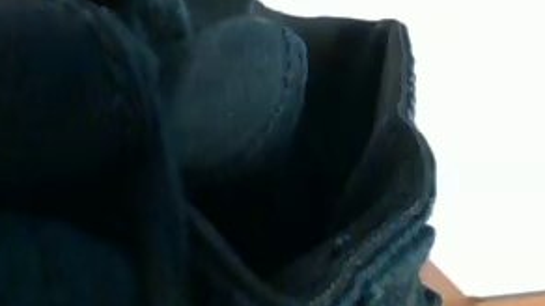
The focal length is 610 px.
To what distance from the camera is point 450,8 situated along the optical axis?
0.539 m

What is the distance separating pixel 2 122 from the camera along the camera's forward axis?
0.053m

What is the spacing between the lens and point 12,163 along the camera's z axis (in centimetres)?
5.4

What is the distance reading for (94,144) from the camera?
2.34 inches

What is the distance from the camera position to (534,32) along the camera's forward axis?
558 mm

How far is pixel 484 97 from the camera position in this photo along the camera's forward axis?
2.057 ft

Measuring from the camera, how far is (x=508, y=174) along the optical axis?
72.6 centimetres

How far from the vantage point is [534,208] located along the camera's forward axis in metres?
0.780
